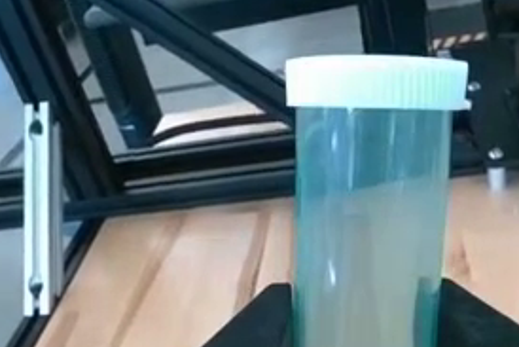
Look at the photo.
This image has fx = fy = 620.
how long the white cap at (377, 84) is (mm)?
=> 25
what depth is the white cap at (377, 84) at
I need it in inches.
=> 3.1
